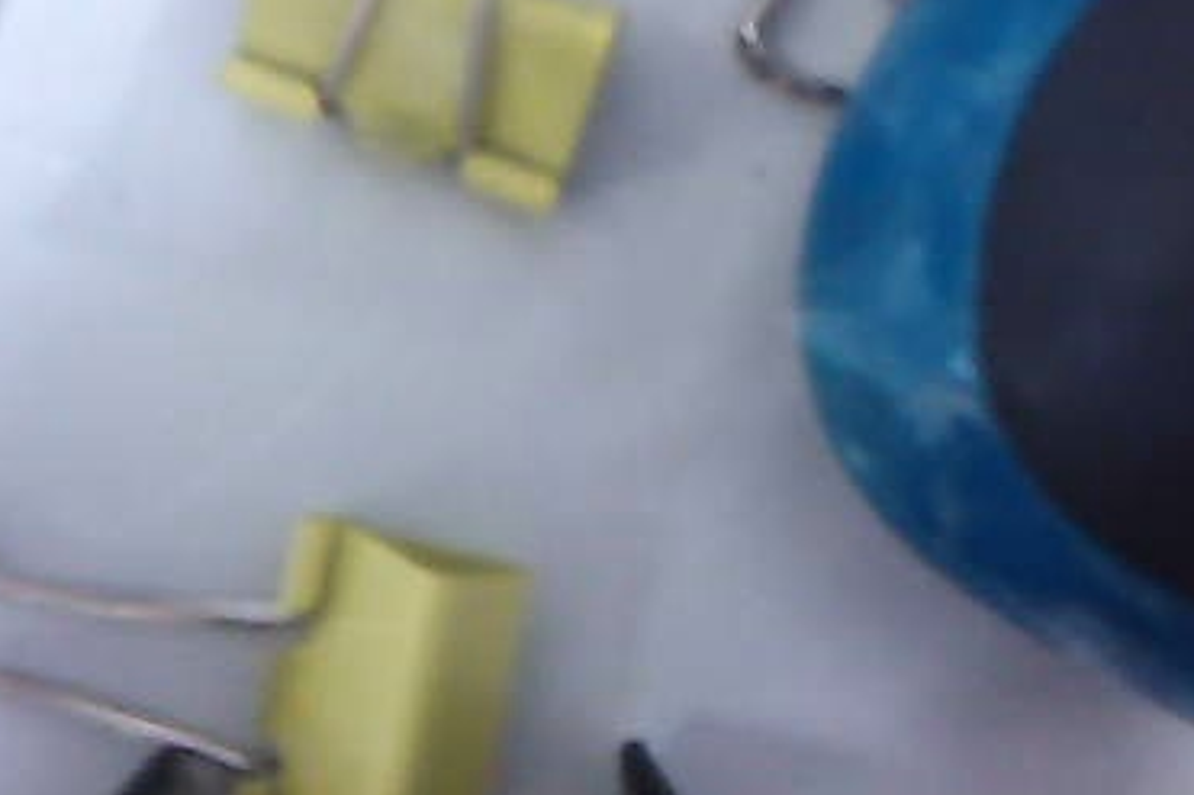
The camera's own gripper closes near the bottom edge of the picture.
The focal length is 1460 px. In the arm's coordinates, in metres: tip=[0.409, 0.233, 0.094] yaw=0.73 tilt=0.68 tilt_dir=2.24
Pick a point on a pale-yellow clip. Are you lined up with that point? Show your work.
Pale-yellow clip: pixel (378, 735)
Spot straight below the gripper: (415, 767)
Error right in the image ≈ -0.004 m
Error up in the image ≈ 0.002 m
Image right, in the arm's axes = (cos(yaw), sin(yaw)) = (cos(0.73), sin(0.73)) = (0.745, 0.667)
Image up, in the arm's axes = (-sin(yaw), cos(yaw)) = (-0.667, 0.745)
Move = error right * image right + error up * image up = -0.004 * (0.745, 0.667) + 0.002 * (-0.667, 0.745) = (-0.004, -0.001) m
Target = tip + move = (0.409, 0.233) + (-0.004, -0.001) = (0.405, 0.232) m
Distance to move = sqrt((-0.004)^2 + (-0.001)^2) = 0.004 m
Lined up (within 0.02 m)? 0.004 < 0.02, so yes
